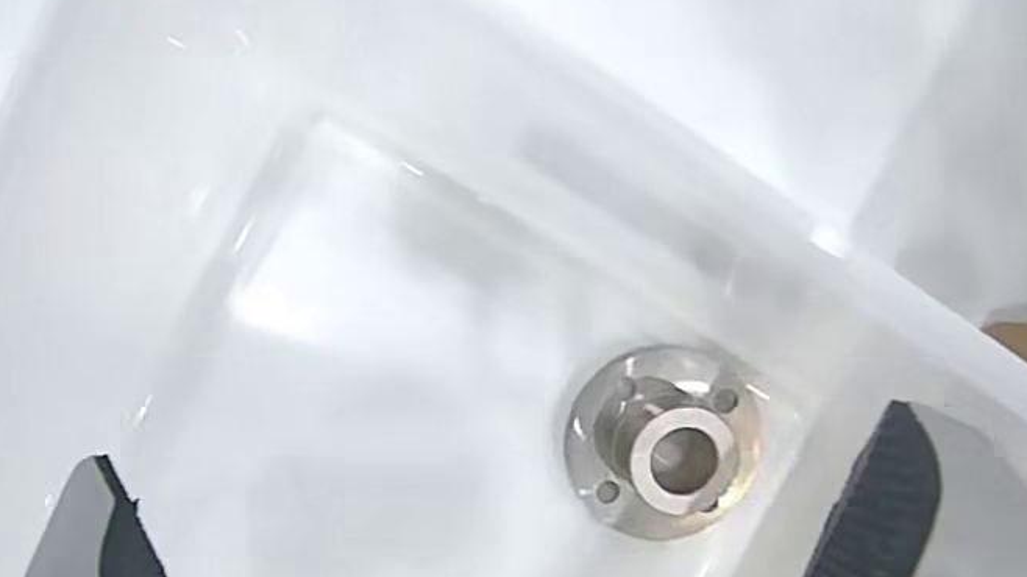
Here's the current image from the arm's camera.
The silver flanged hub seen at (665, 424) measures 6.1 cm across.
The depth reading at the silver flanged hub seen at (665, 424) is 22.4 cm.
